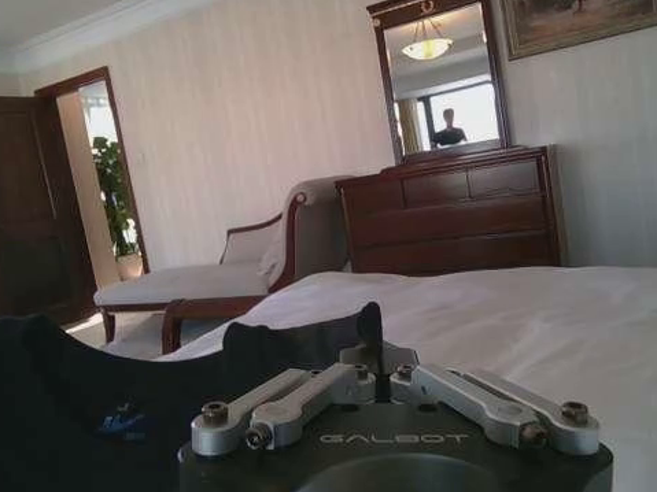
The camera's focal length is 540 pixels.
point x=394, y=44 z-depth: 3.21 m.
depth of point x=399, y=219: 2.95 m.
closest between point x=350, y=15 and point x=483, y=252: Point x=483, y=252.
camera-to-point x=371, y=87 distance: 3.38 m.
viewer distance to point x=586, y=299: 0.93 m.
camera depth of point x=99, y=202: 5.25 m.
